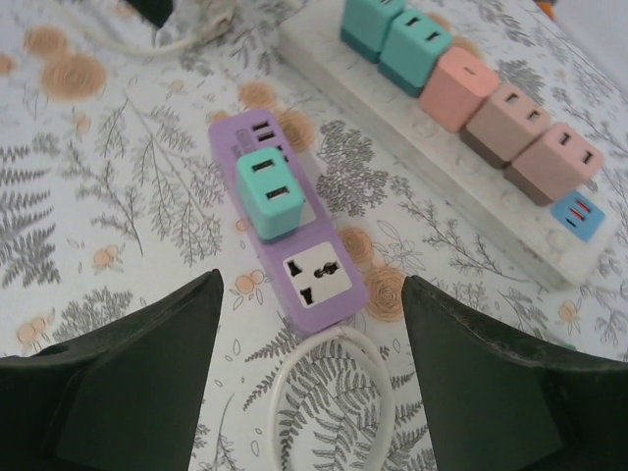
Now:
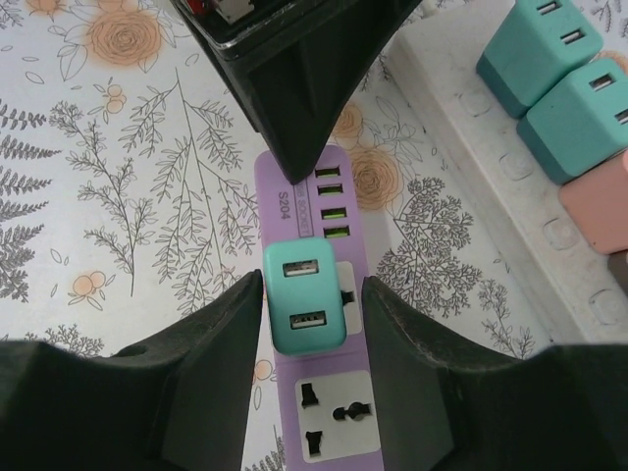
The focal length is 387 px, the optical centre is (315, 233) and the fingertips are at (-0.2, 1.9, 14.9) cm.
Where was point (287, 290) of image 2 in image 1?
[258, 180]
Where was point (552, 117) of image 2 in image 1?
[394, 52]
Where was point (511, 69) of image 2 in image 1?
[360, 30]
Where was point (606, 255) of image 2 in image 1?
[457, 132]
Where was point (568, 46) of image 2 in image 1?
[386, 6]
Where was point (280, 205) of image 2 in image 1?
[234, 155]
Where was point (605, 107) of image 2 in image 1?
[418, 35]
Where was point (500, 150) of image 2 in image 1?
[372, 86]
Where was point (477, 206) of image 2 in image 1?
[370, 130]
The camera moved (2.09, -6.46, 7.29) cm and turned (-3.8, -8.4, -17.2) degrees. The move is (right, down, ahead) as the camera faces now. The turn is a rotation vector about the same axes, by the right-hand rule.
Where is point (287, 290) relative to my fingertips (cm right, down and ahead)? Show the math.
Same point in image 1: (258, 180)
Lens distortion: small
Corrected for the turn = (258, 180) rotated by (3.8, 8.4, 17.2) degrees = (336, 148)
Disparity in y = 148 - 290 = -142 px
Pixels from centre = 148 - 233 = -85 px
Depth = (focal length × move down - pixels from centre × move ahead) / disparity = (387 × (-6.46) - (-85) × 7.29) / (-142) = (-2500.02 - (-619.65)) / (-142) = -1880.37 / (-142) = 13.2 cm
Right of the camera = (x - centre x) × depth / focal length = (287 - 315) × 13.2 / 387 = -1.0 cm
Down from the camera = (y - centre y) × depth / focal length = (290 - 233) × 13.2 / 387 = 1.9 cm
From the fingertips = (right, down, depth) - fingertips = (-1.0, 1.9, 13.2) - (-0.2, 1.9, 14.9) = (-0.8, 0.0, -1.7) cm
Would the fingertips close on that exact spot? maybe
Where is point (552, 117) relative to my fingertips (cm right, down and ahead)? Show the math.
Same point in image 1: (394, 52)
Lens distortion: small
Corrected for the turn = (394, 52) rotated by (3.8, 8.4, 17.2) degrees = (518, 53)
Disparity in y = 53 - 117 = -64 px
Pixels from centre = 53 - 233 = -180 px
Depth = (focal length × move down - pixels from centre × move ahead) / disparity = (387 × (-6.46) - (-180) × 7.29) / (-64) = (-2500.02 - (-1312.2)) / (-64) = -1187.82 / (-64) = 18.6 cm
Right of the camera ≈ 11.5 cm
Down from the camera ≈ -5.7 cm
From the fingertips = (right, down, depth) - fingertips = (11.5, -5.7, 18.6) - (-0.2, 1.9, 14.9) = (11.7, -7.6, 3.7) cm
Would the fingertips close on that exact spot? no
